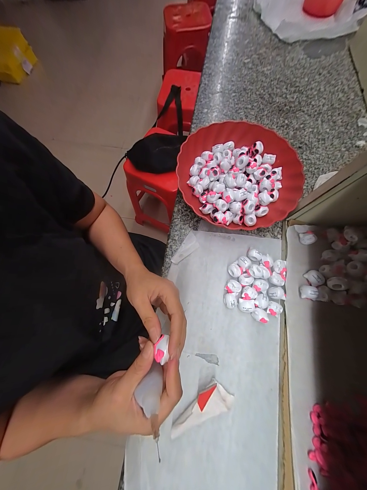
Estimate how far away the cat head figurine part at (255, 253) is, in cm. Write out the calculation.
Endpoints: (246, 254), (262, 255)
True span ≈ 2.9 cm
Span in the image = √((262 - 246)² + (255 - 254)²) = 16 px
Focal length ≈ 160 px
Distance from the camera = focal length · true span / span in the image = 160 · 2.9 / 16 = 29.0 cm
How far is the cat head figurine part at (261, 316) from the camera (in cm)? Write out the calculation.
Endpoints: (251, 312), (268, 320)
True span ≈ 3.2 cm
Span in the image = √((268 - 251)² + (320 - 312)²) = 19 px
Distance from the camera = focal length · true span / span in the image = 160 · 3.2 / 19 = 26.9 cm
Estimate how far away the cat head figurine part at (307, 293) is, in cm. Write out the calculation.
Endpoints: (299, 293), (318, 293)
True span ≈ 3.3 cm
Span in the image = 318 - 299 = 19 px
Distance from the camera = focal length · true span / span in the image = 160 · 3.3 / 19 = 27.8 cm
